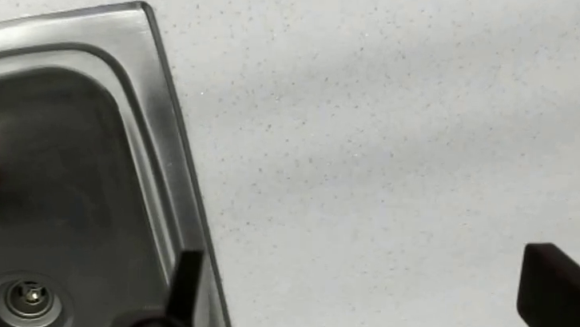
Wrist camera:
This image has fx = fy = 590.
distance camera the sink at column 152, row 121
Measure in cm. Round it. 50cm.
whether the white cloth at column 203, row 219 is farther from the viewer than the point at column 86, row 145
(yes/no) The camera can't see the white cloth from here.
Depth estimate for the point at column 579, row 149, please. Measure in cm. Round it. 62cm.
Along the viewing direction, how far away is the point at column 424, row 256 in cm? Round it. 61cm.
